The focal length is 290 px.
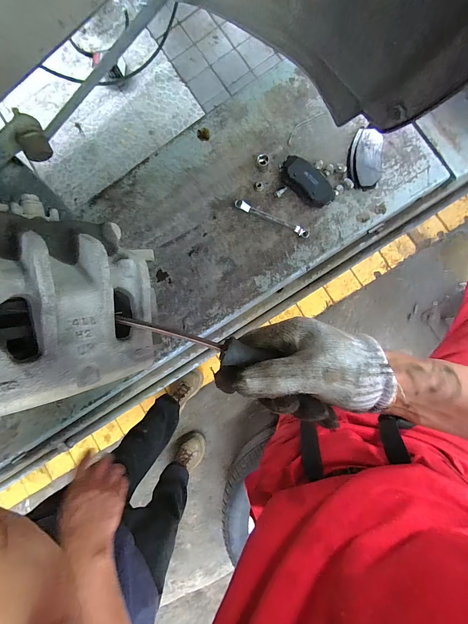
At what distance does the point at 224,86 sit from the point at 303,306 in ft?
4.04

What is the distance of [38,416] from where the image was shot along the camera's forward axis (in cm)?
75.4

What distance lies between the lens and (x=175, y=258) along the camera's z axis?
753 millimetres

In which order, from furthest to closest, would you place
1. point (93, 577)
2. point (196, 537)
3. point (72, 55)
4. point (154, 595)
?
point (72, 55)
point (196, 537)
point (154, 595)
point (93, 577)

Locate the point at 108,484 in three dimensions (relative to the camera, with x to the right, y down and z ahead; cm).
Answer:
(-22.1, 30.4, 51.4)

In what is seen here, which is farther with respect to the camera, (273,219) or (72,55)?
(72,55)

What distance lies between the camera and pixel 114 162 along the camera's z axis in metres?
1.53

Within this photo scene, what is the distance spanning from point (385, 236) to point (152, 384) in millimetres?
750

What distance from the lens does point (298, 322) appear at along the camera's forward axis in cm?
26.2

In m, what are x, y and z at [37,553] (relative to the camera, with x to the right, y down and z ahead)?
(-0.162, 0.200, 0.241)

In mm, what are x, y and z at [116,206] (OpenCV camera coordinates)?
(-321, -287, 796)

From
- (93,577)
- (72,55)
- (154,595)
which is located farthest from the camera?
(72,55)

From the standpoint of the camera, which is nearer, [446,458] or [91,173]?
[446,458]

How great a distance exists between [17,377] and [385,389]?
0.884 ft

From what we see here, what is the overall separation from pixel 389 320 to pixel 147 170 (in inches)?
47.69

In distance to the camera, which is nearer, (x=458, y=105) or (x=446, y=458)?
(x=446, y=458)

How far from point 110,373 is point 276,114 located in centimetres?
76.0

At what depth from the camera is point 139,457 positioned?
112.5 cm

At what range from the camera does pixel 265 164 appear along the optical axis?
701 mm

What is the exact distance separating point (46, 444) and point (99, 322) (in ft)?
2.60

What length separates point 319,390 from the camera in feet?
0.74

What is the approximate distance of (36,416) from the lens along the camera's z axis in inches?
29.59

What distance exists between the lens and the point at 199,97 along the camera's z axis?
1.53 meters
